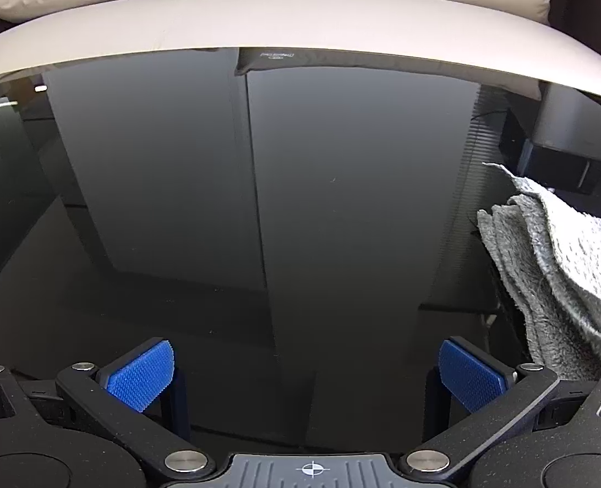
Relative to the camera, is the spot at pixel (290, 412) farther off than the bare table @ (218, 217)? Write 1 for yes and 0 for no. 0
